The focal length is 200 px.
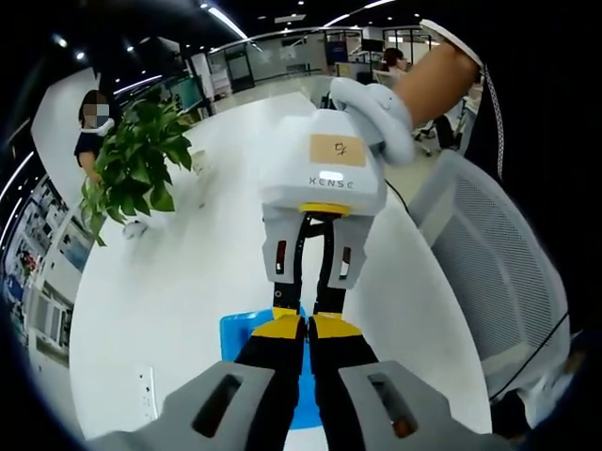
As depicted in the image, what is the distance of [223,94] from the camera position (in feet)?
15.495

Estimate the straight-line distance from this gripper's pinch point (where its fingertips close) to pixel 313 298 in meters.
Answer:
0.195

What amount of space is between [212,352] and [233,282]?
13.9 centimetres

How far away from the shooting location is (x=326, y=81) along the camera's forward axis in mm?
872

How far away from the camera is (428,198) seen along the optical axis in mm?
342

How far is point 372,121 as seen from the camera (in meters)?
0.086

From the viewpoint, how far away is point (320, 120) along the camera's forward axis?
8.7 centimetres

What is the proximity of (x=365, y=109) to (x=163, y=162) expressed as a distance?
0.493m

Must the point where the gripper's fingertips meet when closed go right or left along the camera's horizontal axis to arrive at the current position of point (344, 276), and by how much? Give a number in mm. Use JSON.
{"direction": "right", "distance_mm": 29}

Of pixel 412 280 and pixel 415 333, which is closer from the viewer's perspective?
pixel 415 333

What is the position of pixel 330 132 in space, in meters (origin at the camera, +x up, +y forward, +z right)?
(0.044, 0.085, 0.012)

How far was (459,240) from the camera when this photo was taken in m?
0.299

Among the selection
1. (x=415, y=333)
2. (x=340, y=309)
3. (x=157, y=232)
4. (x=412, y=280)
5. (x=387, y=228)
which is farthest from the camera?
(x=157, y=232)

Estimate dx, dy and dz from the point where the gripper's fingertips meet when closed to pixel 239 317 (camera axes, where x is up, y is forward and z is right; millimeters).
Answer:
(-69, 131, -95)

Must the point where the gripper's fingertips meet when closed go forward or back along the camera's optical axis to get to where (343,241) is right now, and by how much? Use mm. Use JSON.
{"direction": "forward", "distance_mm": 36}

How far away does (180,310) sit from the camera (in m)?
0.308

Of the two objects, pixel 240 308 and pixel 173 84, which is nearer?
pixel 240 308

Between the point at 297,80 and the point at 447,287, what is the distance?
20.068 ft

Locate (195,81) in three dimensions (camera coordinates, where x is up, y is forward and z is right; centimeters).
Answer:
(115.4, 108.3, -87.0)

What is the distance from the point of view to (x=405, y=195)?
4.648 feet

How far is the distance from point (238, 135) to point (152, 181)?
1.879ft

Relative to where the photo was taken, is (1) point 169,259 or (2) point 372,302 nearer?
(2) point 372,302

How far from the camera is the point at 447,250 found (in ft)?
1.096

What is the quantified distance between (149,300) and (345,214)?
473 mm

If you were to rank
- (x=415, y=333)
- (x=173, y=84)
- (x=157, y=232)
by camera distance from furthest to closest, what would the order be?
(x=173, y=84) → (x=157, y=232) → (x=415, y=333)

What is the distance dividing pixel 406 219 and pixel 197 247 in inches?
18.26

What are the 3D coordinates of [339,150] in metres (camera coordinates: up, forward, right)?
(0.034, 0.083, 0.015)
